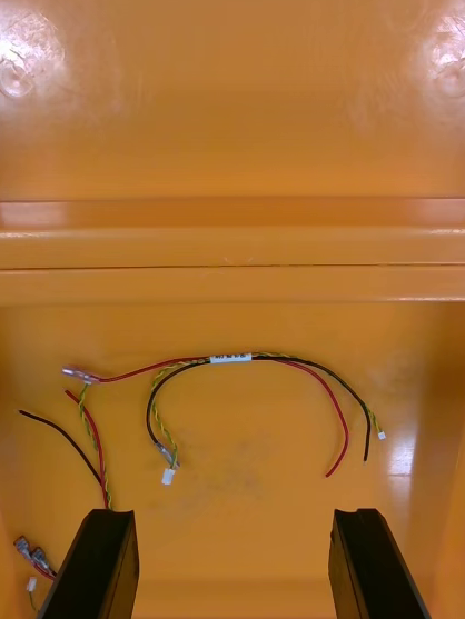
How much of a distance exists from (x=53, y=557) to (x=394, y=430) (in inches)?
9.77

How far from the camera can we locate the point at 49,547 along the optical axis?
0.989 feet

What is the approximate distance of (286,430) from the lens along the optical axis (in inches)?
10.62

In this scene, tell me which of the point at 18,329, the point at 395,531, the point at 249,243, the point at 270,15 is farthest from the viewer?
the point at 395,531

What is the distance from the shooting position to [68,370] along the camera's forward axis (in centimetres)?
25.2

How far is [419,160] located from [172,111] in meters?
0.124

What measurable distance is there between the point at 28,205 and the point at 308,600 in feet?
1.070

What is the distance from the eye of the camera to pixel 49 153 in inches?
8.50

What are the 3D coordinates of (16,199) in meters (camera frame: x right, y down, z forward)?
(-0.110, -0.056, 0.223)

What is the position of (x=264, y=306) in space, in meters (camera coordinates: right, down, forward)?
(0.017, -0.002, 0.242)

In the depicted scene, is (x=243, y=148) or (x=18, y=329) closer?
(x=243, y=148)

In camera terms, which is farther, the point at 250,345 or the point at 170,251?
the point at 250,345

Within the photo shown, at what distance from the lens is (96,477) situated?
0.280 m

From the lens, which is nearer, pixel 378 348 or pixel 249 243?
pixel 249 243

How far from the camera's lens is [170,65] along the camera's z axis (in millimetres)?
203

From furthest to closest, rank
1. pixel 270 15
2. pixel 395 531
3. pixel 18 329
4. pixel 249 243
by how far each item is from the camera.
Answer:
pixel 395 531, pixel 18 329, pixel 270 15, pixel 249 243

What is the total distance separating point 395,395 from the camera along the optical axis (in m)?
0.262

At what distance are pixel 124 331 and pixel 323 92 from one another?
0.160m

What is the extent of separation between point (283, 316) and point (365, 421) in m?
0.087

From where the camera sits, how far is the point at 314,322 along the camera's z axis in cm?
24.6

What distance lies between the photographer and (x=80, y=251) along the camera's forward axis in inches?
6.62

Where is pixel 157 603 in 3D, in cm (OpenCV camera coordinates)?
(-5.5, 21.6, 31.9)

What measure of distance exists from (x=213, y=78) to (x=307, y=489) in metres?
0.247
